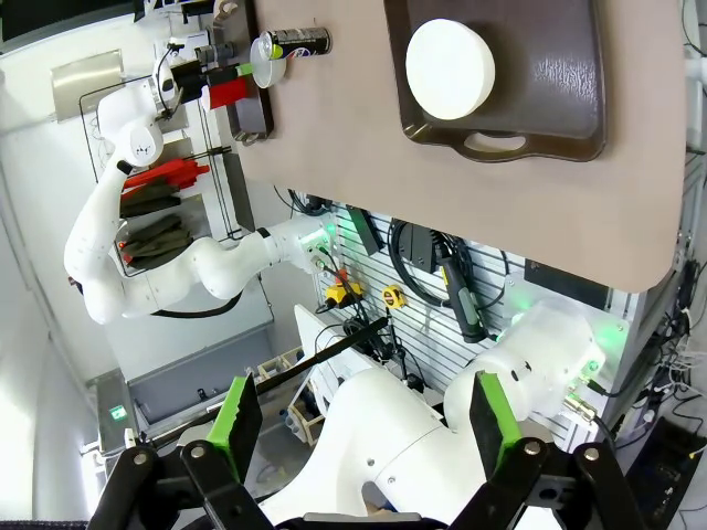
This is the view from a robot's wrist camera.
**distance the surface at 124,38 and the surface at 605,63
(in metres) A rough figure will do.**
4.9 m.

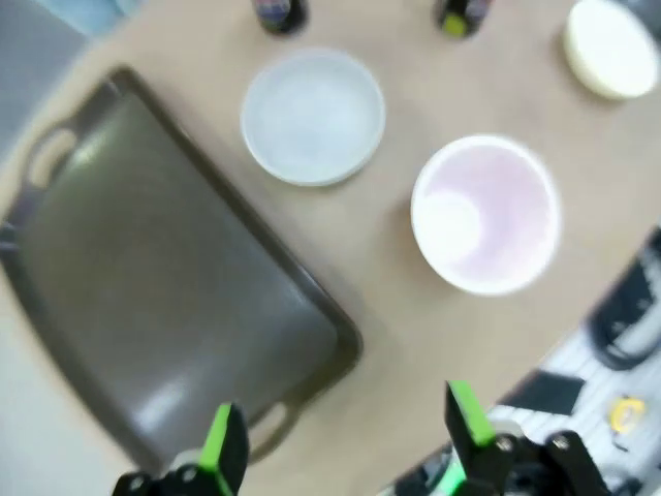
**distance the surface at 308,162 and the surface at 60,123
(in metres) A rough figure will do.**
0.3 m.

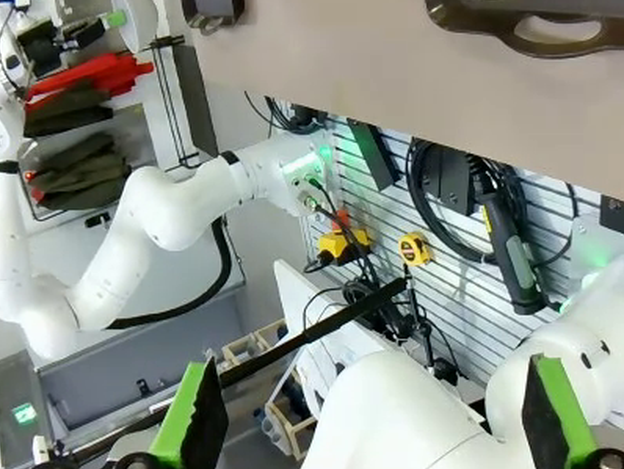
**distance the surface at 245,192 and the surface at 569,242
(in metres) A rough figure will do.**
0.7 m.

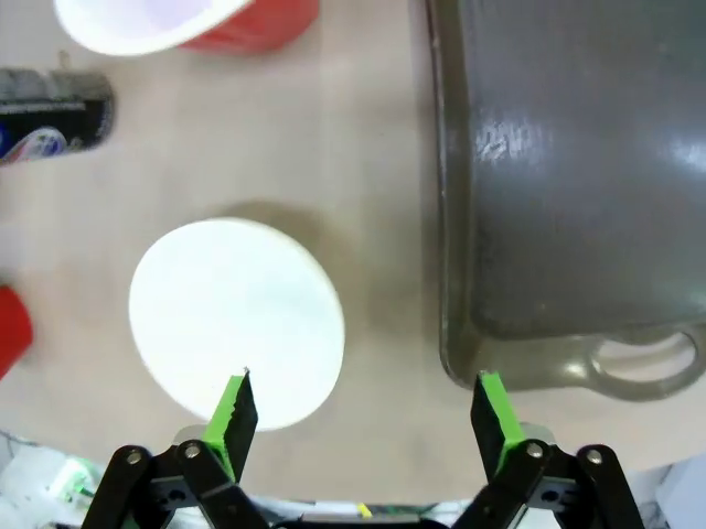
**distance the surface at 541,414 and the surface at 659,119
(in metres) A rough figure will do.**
0.2 m.

